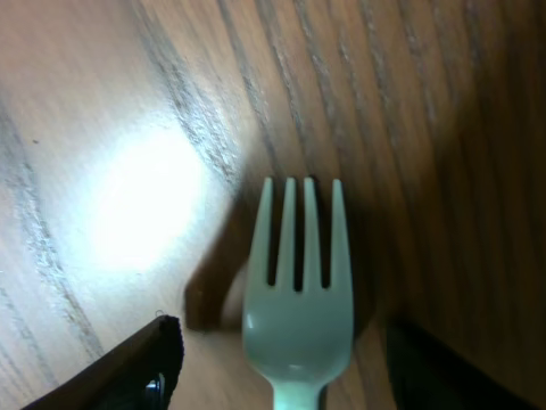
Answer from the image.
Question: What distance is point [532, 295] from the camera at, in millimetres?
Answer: Around 87 mm

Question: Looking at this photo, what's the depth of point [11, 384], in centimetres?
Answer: Around 11.8 cm

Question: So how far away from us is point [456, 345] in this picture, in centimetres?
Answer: Around 9.4 cm

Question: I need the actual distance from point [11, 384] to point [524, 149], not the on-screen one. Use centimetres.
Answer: Around 15.8 cm

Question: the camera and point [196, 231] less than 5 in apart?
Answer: Yes

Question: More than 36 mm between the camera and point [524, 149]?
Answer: Yes

